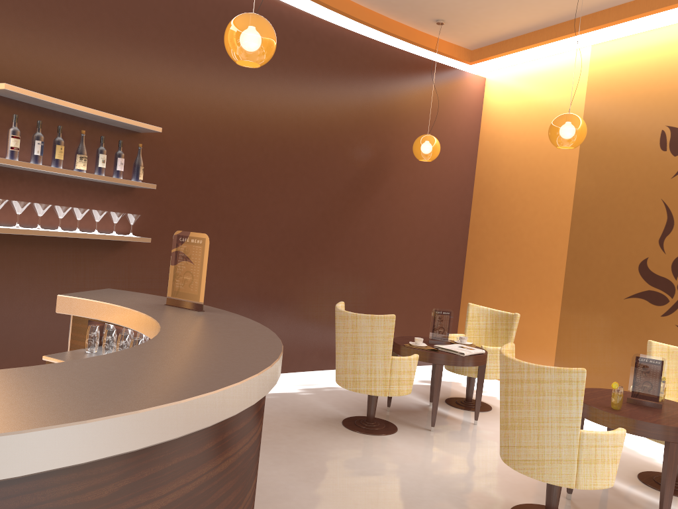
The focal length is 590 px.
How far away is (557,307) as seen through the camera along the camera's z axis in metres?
6.31

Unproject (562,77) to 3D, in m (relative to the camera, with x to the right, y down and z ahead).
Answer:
(2.47, -1.96, 6.49)

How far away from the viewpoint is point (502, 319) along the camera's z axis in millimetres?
6196

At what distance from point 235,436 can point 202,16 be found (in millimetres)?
4227

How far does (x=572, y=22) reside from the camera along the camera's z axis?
19.4 feet

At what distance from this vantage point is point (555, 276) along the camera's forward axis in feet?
20.9

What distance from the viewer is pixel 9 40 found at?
3.77m

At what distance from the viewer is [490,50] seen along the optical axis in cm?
684

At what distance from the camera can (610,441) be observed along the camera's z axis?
10.4 ft

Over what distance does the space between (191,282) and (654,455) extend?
4.28 meters

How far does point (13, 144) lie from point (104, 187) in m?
0.87

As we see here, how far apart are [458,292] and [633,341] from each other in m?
2.37

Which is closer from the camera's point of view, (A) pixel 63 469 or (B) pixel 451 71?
(A) pixel 63 469

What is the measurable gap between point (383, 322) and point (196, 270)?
1.88 m

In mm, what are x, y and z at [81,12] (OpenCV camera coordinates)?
(-1844, -1731, 4199)

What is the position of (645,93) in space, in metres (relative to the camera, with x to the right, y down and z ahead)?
(2.95, -1.54, 5.65)

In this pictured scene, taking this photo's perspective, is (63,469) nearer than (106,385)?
Yes

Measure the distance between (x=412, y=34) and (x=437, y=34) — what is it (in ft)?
1.10

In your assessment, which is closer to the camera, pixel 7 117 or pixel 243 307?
pixel 7 117

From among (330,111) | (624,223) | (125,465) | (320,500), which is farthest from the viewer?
(330,111)

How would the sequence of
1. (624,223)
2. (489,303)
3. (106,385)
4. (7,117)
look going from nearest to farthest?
(106,385) → (7,117) → (624,223) → (489,303)

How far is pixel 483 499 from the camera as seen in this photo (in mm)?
3767

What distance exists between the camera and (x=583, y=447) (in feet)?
10.3
